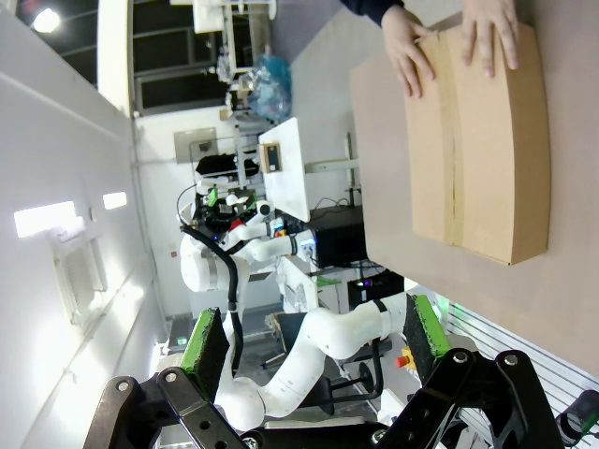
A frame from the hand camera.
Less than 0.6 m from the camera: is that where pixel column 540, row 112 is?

Yes.

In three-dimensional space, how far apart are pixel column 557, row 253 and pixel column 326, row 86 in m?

3.02

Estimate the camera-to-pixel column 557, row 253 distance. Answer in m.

0.42

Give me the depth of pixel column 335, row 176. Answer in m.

3.29

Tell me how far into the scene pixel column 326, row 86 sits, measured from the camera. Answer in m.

3.07

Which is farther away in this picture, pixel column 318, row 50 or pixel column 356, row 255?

pixel column 318, row 50

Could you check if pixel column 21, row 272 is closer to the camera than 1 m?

No.

